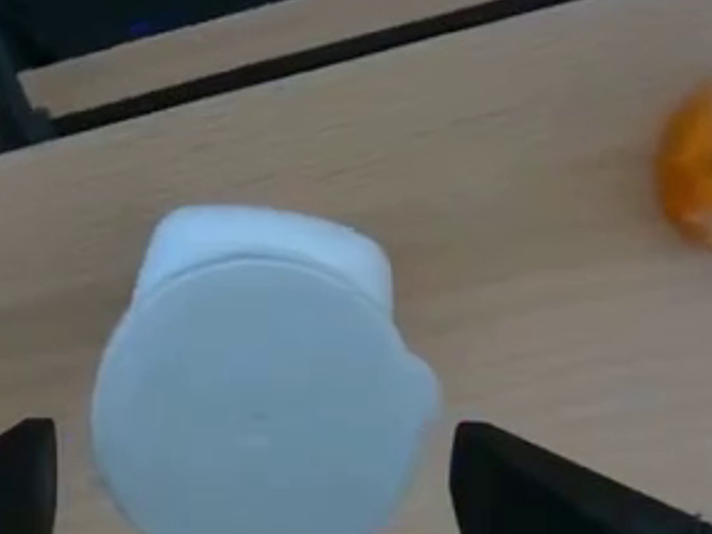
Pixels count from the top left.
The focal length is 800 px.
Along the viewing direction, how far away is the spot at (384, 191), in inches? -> The camera is 6.9 inches from the spot at (384, 191).
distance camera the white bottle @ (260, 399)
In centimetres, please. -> 9.1 centimetres or so.
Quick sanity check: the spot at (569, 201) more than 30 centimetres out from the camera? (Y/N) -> N
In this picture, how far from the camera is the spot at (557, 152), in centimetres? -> The spot at (557, 152) sits about 17.9 centimetres away.
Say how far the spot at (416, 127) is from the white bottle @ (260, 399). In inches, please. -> Estimated: 3.8 inches.
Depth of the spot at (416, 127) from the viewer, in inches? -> Approximately 6.9 inches.
